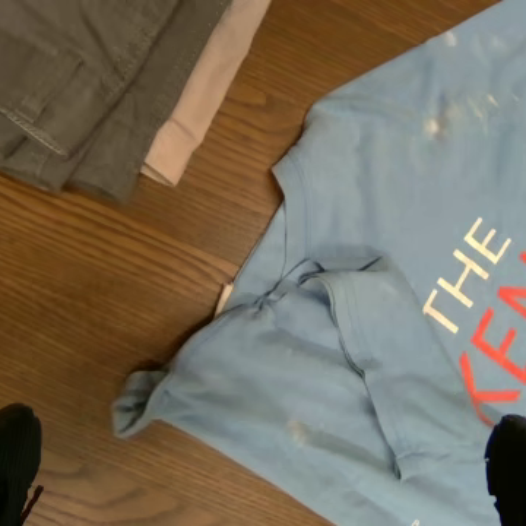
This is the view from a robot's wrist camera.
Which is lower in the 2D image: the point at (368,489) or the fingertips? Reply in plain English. In the 2D image, the point at (368,489) appears lower than the fingertips.
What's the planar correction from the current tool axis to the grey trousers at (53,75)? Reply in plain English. 11.4 cm to the left and 5.2 cm up, then it's aligned.
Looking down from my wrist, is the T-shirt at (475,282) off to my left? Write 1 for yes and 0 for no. 0
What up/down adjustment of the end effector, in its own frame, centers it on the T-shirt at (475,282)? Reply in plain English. In the gripper's frame, the vertical correction needed to align with the T-shirt at (475,282) is 9.8 cm down.
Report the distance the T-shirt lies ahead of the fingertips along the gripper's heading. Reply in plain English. About 24.6 cm.
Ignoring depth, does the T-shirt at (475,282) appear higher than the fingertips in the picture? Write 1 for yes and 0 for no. 1.
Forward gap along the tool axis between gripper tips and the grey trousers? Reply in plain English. Estimated 19.8 cm.
